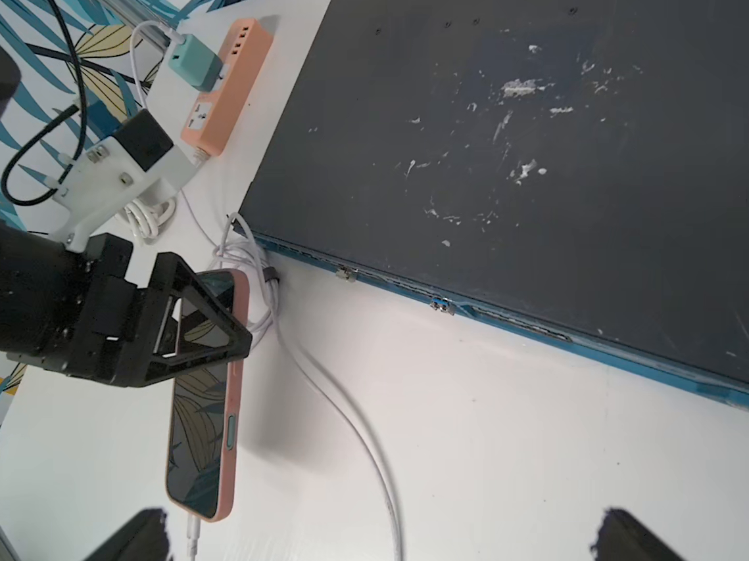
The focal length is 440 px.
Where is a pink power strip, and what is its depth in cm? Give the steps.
Pixel: (247, 43)
Edges: (198, 150), (256, 20)
Size in pixels = √((256 - 198)² + (150 - 20)²) = 142 px
Actual size ≈ 16.2 cm
Distance = focal length · actual size / size in pixels = 440 · 16.2 / 142 = 50.2 cm
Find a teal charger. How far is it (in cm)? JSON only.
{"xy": [194, 62], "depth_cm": 50.4}
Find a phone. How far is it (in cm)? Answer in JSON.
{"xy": [203, 404], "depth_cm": 28.8}
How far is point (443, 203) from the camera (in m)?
0.288
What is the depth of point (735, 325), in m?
0.188
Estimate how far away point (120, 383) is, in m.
0.211
